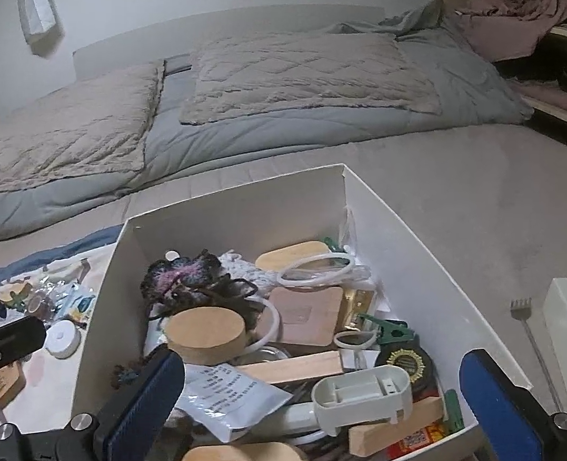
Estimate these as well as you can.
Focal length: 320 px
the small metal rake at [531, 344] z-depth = 25.4 cm
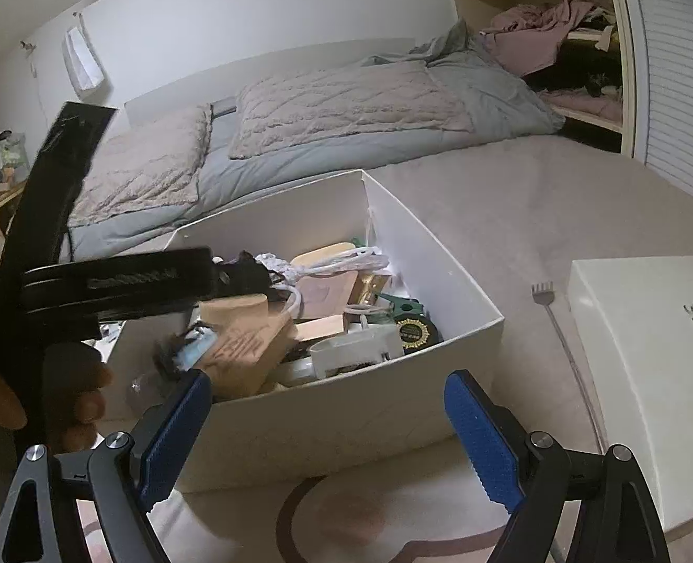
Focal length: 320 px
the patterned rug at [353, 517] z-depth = 17.4 cm
